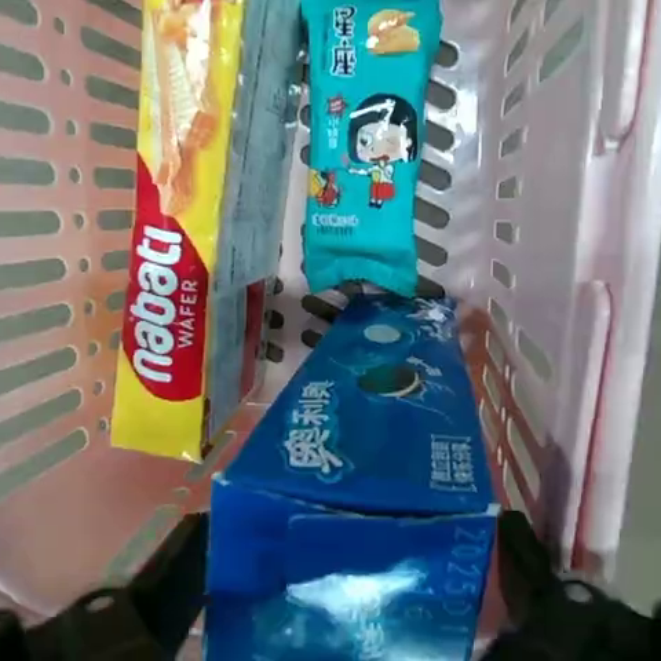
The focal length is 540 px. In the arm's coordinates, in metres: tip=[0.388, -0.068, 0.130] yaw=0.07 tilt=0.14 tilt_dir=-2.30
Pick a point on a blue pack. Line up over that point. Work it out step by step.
Blue pack: pixel (344, 592)
Spot straight below the gripper: (359, 519)
Gap right in the picture ≈ 0.006 m, after correcting for the viewing angle (in raw pixels, the point is left of the landing spot)
Gap up in the picture ≈ 0.016 m, after correcting for the viewing angle (in raw pixels, the point is below the landing spot)
Picture right, in the arm's axes = (cos(yaw), sin(yaw)) = (cos(0.07), sin(0.07)) = (0.998, 0.070)
Picture up, in the arm's axes = (-sin(yaw), cos(yaw)) = (-0.070, 0.998)
Move = gap right × picture right + gap up × picture up = 0.006 × (0.998, 0.070) + 0.016 × (-0.070, 0.998) = (0.005, 0.016) m
Target = tip + move = (0.388, -0.068) + (0.005, 0.016) = (0.393, -0.052) m
Distance to move = √(0.005² + 0.016²) = 0.017 m
Lined up to begin with (within 0.02 m)? 0.017 < 0.02, so yes
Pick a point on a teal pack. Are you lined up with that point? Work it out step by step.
Teal pack: pixel (364, 205)
Spot straight below the gripper: (359, 519)
Gap right in the picture ≈ -0.011 m
Gap up in the picture ≈ 0.091 m
Picture right, in the arm's axes = (cos(yaw), sin(yaw)) = (cos(0.07), sin(0.07)) = (0.998, 0.070)
Picture up, in the arm's axes = (-sin(yaw), cos(yaw)) = (-0.070, 0.998)
Move = gap right × picture right + gap up × picture up = -0.011 × (0.998, 0.070) + 0.091 × (-0.070, 0.998) = (-0.017, 0.090) m
Target = tip + move = (0.388, -0.068) + (-0.017, 0.090) = (0.371, 0.022) m
Distance to move = √((-0.017)² + 0.090²) = 0.092 m
Lined up (within 0.02 m)? 0.092 ≥ 0.02, so no
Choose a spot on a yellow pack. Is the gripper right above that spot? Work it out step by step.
Yellow pack: pixel (168, 296)
Spot straight below the gripper: (359, 519)
Gap right in the picture ≈ -0.069 m
Gap up in the picture ≈ 0.061 m
Picture right, in the arm's axes = (cos(yaw), sin(yaw)) = (cos(0.07), sin(0.07)) = (0.998, 0.070)
Picture up, in the arm's axes = (-sin(yaw), cos(yaw)) = (-0.070, 0.998)
Move = gap right × picture right + gap up × picture up = -0.069 × (0.998, 0.070) + 0.061 × (-0.070, 0.998) = (-0.073, 0.056) m
Target = tip + move = (0.388, -0.068) + (-0.073, 0.056) = (0.315, -0.012) m
Distance to move = √((-0.073)² + 0.056²) = 0.092 m
Lined up (within 0.02 m)? 0.092 ≥ 0.02, so no
